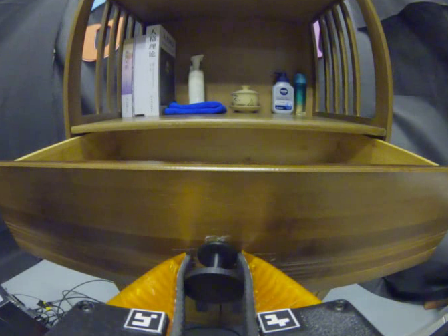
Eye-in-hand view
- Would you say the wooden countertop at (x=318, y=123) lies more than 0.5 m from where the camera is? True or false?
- False
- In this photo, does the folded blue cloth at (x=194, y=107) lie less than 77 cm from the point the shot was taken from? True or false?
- True
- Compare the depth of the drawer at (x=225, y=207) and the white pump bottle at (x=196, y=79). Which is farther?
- I'd go with the white pump bottle.
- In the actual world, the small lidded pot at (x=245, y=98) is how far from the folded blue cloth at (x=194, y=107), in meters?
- I get 0.141 m.
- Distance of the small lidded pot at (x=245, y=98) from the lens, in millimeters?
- Estimated at 528 mm.
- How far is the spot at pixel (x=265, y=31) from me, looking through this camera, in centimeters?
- 52.8 cm from the camera.
